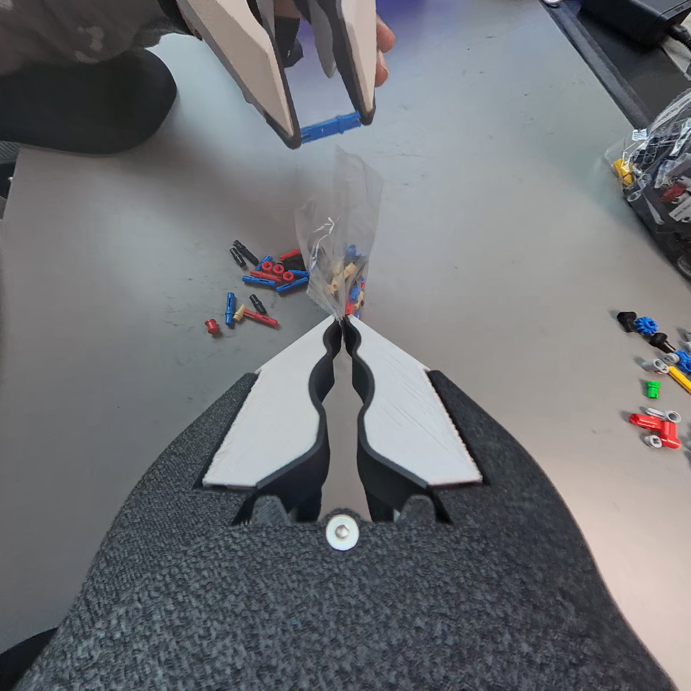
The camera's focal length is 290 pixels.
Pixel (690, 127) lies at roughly 21.8 centimetres from the camera.
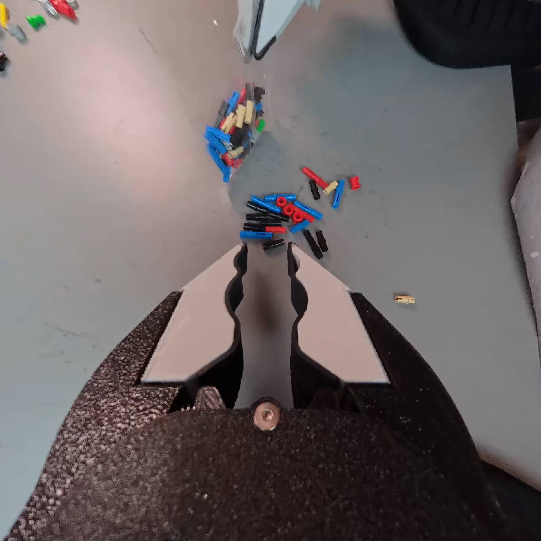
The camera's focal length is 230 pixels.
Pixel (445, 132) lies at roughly 20.5 centimetres from the camera.
